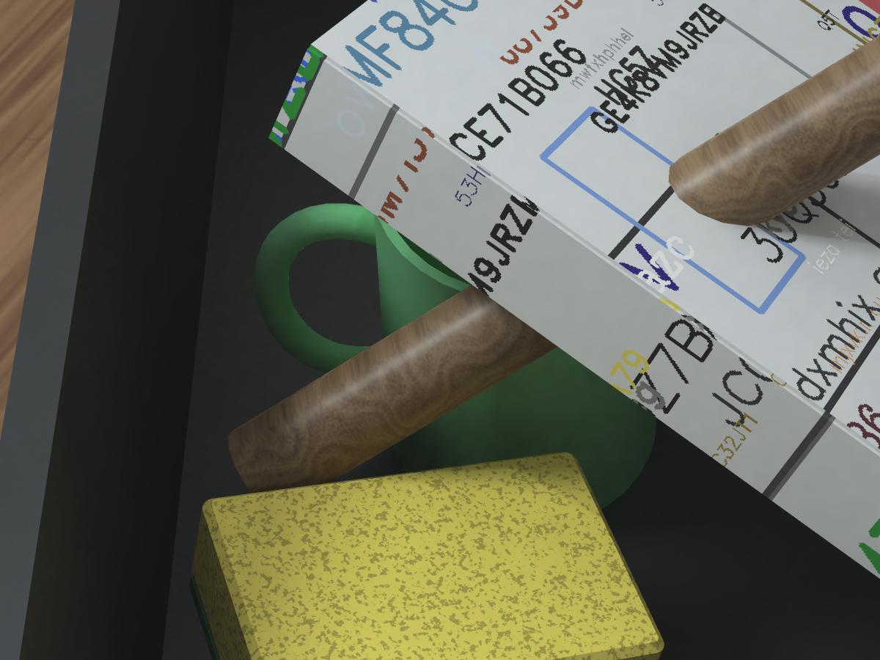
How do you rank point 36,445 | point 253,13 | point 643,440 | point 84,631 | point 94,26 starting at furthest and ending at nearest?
point 253,13 > point 643,440 > point 94,26 > point 84,631 > point 36,445

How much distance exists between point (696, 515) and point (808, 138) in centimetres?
16.9

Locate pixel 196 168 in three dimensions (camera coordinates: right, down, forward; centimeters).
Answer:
(-7.8, -5.2, 70.7)

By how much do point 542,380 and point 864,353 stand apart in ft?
0.35

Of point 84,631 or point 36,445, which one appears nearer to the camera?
point 36,445

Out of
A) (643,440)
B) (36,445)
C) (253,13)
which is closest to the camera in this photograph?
(36,445)

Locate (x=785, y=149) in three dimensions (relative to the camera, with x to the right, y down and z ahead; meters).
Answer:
(0.083, -0.043, 0.532)

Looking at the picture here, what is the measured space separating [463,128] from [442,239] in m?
0.03

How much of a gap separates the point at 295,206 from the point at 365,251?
0.103ft

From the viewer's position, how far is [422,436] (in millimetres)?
647

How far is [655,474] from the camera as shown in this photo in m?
0.67

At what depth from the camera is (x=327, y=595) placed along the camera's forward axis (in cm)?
54.1

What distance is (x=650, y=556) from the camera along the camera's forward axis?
2.154 feet

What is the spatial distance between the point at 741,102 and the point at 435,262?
0.431 ft

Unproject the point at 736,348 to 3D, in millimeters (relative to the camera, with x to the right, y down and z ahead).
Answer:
(69, 4, 509)

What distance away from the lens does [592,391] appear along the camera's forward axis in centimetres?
61.2

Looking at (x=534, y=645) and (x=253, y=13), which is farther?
(x=253, y=13)

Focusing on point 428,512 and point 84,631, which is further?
point 428,512

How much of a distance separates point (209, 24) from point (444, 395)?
0.742 feet

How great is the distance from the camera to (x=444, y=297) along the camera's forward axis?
0.58 meters

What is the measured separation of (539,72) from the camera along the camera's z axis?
0.55 meters

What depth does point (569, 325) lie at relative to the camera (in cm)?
52.9

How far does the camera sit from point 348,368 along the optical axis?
0.56 metres
